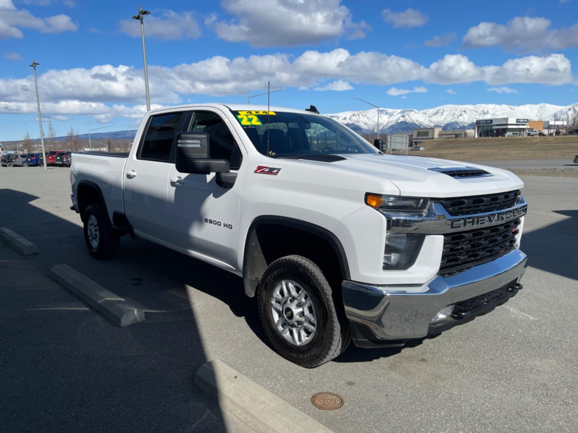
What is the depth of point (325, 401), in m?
3.14
